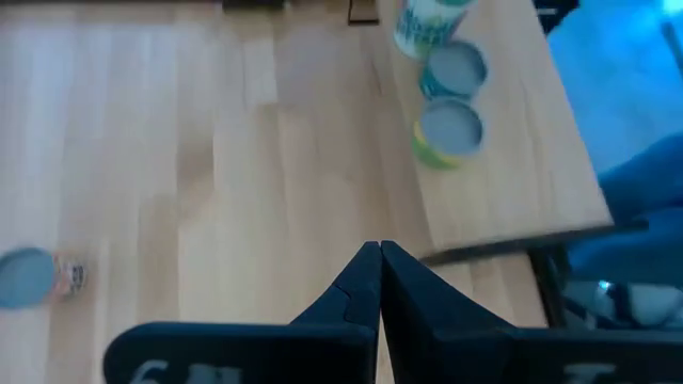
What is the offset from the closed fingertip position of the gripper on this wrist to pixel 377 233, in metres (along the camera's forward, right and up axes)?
(0.360, 0.034, -0.032)

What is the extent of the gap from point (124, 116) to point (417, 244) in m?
0.442

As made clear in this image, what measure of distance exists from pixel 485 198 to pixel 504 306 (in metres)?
0.205

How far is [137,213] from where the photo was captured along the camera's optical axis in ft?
1.446

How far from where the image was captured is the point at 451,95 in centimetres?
34.5

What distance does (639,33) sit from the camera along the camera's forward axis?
68.00 inches

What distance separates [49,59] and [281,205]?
0.395 meters

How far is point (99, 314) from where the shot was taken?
404 mm

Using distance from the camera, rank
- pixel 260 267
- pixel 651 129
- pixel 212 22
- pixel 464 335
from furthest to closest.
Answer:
pixel 651 129
pixel 212 22
pixel 260 267
pixel 464 335

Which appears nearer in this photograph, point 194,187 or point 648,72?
point 194,187

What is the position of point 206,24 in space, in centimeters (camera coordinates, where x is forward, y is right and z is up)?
(53.2, -21.4, 26.7)

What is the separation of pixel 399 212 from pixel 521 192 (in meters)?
0.171

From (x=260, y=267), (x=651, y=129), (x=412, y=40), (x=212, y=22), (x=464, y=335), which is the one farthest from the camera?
(x=651, y=129)

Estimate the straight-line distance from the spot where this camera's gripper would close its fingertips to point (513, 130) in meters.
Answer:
0.318

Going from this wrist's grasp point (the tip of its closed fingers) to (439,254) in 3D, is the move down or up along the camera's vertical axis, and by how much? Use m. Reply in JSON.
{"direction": "down", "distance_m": 0.036}

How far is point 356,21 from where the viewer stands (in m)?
0.565

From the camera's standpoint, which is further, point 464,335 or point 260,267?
point 260,267

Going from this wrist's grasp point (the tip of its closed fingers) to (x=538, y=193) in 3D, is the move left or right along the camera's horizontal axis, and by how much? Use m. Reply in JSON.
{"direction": "right", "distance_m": 0.186}

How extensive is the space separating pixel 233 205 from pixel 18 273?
229mm

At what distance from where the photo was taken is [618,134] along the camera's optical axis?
5.040 feet

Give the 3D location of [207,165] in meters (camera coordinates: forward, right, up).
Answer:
(0.469, -0.186, 0.040)

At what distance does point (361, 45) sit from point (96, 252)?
0.474 meters

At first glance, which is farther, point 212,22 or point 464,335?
point 212,22

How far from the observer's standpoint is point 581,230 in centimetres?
31.7

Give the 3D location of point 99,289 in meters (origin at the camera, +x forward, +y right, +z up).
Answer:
(0.411, -0.295, -0.113)

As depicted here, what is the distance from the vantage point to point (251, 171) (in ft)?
1.553

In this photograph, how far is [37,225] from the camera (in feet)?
1.389
